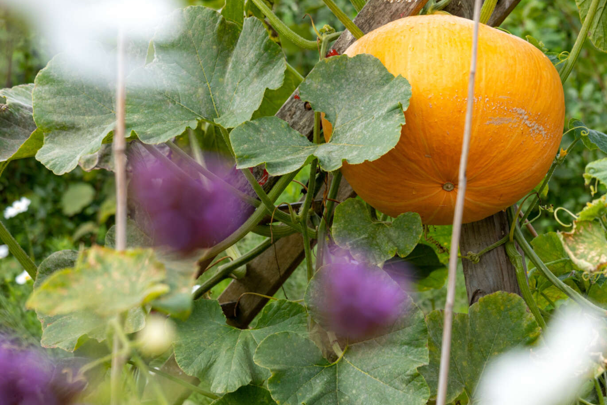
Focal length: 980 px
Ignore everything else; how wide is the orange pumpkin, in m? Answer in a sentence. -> Side to side, the width of the orange pumpkin is about 0.32 m.
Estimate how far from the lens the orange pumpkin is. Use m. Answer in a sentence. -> The photo places the orange pumpkin at a depth of 1.47 m.
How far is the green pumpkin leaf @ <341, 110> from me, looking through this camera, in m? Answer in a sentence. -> Measured from the camera, the green pumpkin leaf @ <341, 110> is 1.47 m away.
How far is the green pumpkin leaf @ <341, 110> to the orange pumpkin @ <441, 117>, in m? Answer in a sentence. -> The vector from the green pumpkin leaf @ <341, 110> to the orange pumpkin @ <441, 117> has a length of 0.15 m.
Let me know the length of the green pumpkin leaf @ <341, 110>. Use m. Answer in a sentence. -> Tip to tip, the green pumpkin leaf @ <341, 110> measures about 0.28 m.
